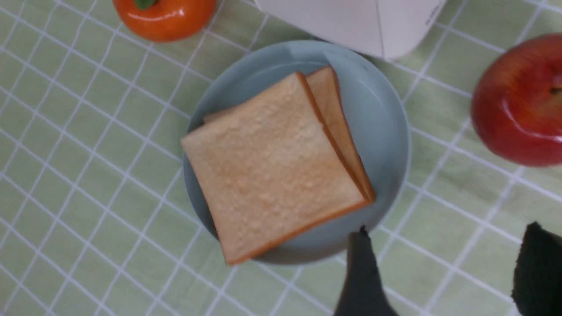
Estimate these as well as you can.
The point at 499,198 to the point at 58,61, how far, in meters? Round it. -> 0.45
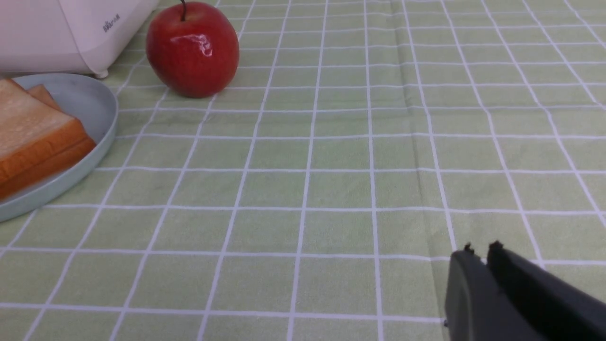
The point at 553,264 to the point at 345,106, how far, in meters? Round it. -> 0.21
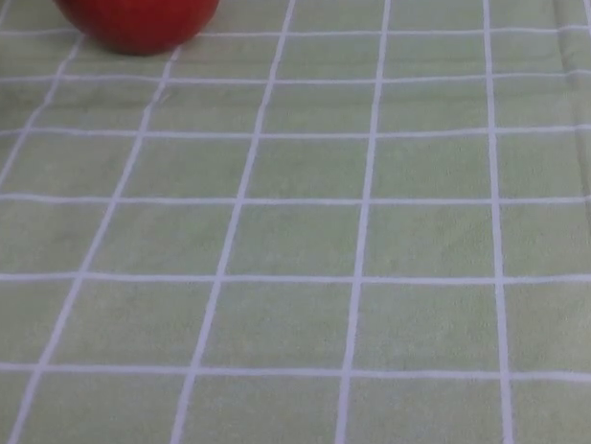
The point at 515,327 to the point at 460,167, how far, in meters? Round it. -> 0.08
